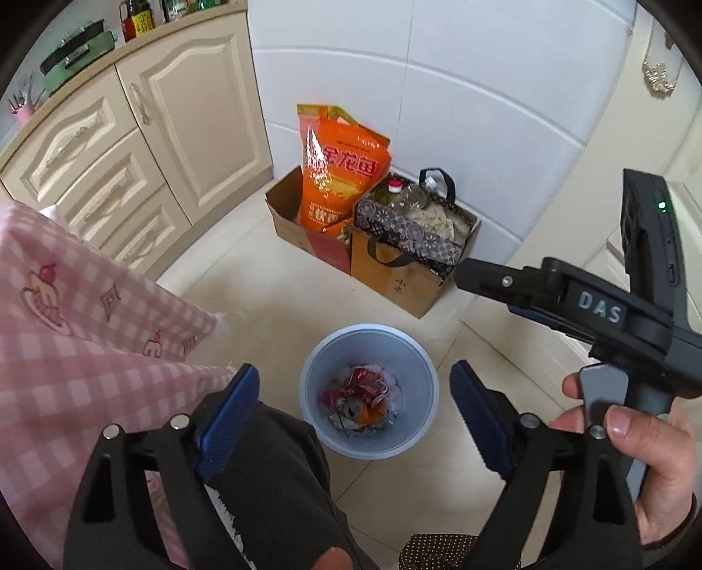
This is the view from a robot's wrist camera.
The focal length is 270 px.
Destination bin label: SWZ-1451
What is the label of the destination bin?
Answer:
The destination bin label is SWZ-1451.
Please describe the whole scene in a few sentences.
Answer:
A hand-held gripper is pointed down at a round, pale bin with some rubbish in it, standing on a tiled floor. Behind it, an orange bag and a patterned bag sit in and on cardboard boxes against a white tiled wall. Cream cabinets with a countertop are at the upper left, and pink checked fabric hangs into view on the left.
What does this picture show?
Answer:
It shows a hand-held gripper above a bin on a kitchen floor, with boxes and bags by the wall.
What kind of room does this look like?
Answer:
A kitchen
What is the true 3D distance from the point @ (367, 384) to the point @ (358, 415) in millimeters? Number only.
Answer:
81
